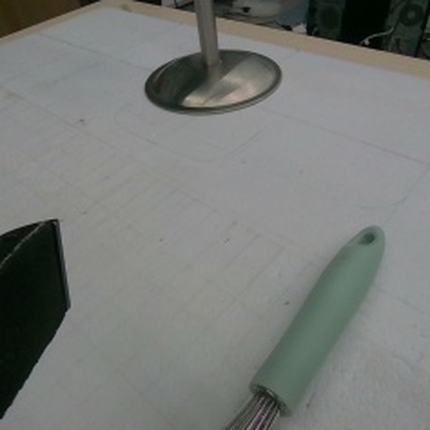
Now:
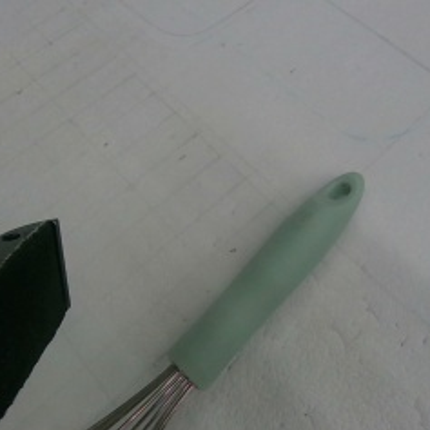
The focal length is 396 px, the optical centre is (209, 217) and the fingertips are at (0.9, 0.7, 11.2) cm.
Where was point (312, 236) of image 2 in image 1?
[354, 273]
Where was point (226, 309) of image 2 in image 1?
[294, 340]
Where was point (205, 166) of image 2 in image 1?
[248, 243]
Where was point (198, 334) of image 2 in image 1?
[274, 365]
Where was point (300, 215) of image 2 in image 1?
[339, 256]
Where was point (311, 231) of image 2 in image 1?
[351, 269]
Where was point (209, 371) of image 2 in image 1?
[291, 394]
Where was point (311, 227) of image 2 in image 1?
[350, 266]
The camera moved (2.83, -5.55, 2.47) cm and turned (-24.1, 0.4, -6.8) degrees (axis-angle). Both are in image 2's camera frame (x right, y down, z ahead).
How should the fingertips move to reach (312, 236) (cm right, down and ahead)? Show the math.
In image 1: (354, 273)
Lens distortion: small
With the camera's turn undone = (354, 273) rotated by (24.1, -0.4, 6.8) degrees = (356, 121)
Shift in y = 121 - 236 = -115 px
Pixels from centre = 121 - 217 = -96 px
Depth = (focal length · move down - pixels from centre · move ahead) / shift = (396 · (-5.55) - (-96) · 2.47) / (-115) = (-2197.8 - (-237.12)) / (-115) = -1960.68 / (-115) = 17.0 cm
Right of the camera = (x - centre x) · depth / focal length = (312 - 209) · 17.0 / 396 = 4.4 cm
Down from the camera = (y - centre y) · depth / focal length = (236 - 217) · 17.0 / 396 = 0.8 cm
From the fingertips = (right, down, depth) - fingertips = (4.4, 0.8, 17.0) - (0.9, 0.7, 11.2) = (3.5, 0.1, 5.8) cm
Between the fingers? no
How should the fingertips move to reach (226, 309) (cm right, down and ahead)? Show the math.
In image 1: (294, 340)
Lens distortion: small
With the camera's turn undone = (294, 340) rotated by (24.1, -0.4, 6.8) degrees = (283, 178)
Shift in y = 178 - 309 = -131 px
Pixels from centre = 178 - 217 = -39 px
Depth = (focal length · move down - pixels from centre · move ahead) / shift = (396 · (-5.55) - (-39) · 2.47) / (-131) = (-2197.8 - (-96.33)) / (-131) = -2101.47 / (-131) = 16.0 cm
Right of the camera = (x - centre x) · depth / focal length = (226 - 209) · 16.0 / 396 = 0.7 cm
Down from the camera = (y - centre y) · depth / focal length = (309 - 217) · 16.0 / 396 = 3.7 cm
From the fingertips = (right, down, depth) - fingertips = (0.7, 3.7, 16.0) - (0.9, 0.7, 11.2) = (-0.2, 3.0, 4.8) cm
Between the fingers? no
